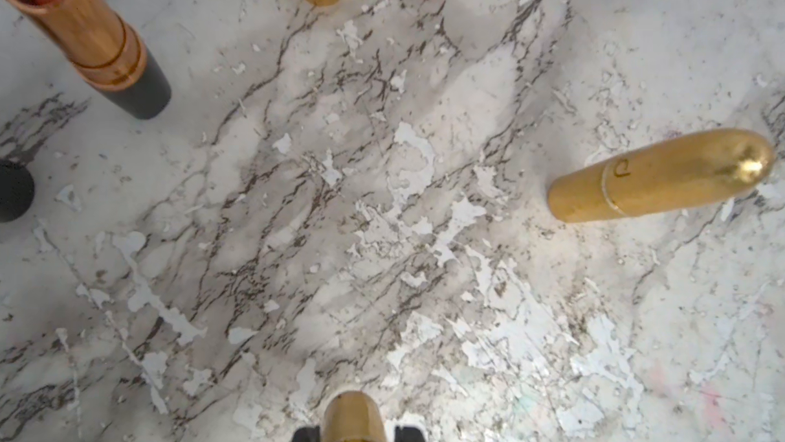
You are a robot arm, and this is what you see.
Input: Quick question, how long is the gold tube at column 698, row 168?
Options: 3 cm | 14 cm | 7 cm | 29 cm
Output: 7 cm
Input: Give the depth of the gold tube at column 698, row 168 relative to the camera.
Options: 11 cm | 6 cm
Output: 11 cm
